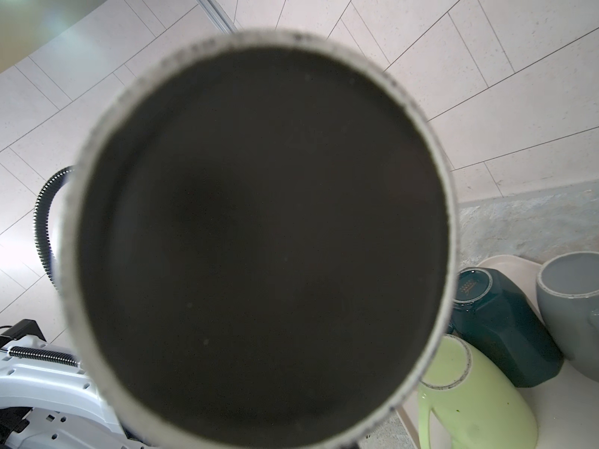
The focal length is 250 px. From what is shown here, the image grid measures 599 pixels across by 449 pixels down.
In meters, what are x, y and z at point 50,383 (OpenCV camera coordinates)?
(-0.254, 0.151, 0.237)

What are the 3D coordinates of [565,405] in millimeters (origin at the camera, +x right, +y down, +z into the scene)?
(258, 164, 241)

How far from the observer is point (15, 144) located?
0.588 metres

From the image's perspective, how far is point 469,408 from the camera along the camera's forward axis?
0.722 feet

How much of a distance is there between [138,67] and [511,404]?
3.143ft

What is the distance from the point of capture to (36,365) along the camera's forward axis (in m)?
0.243

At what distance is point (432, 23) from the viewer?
1.452ft

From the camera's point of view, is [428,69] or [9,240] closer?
[428,69]

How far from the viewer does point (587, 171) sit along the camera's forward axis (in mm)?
426

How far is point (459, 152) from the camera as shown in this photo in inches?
21.75

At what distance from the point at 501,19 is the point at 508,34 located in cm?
2.1

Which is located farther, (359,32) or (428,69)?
(359,32)

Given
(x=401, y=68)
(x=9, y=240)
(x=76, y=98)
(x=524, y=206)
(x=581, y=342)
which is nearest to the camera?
(x=581, y=342)

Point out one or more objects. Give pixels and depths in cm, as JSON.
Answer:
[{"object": "tray", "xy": [587, 419], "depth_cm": 22.5}]

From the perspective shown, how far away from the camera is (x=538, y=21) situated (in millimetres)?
364

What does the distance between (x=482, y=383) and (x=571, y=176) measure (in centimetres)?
42.1

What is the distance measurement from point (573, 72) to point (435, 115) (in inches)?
7.59

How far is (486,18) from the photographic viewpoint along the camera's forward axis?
0.397m
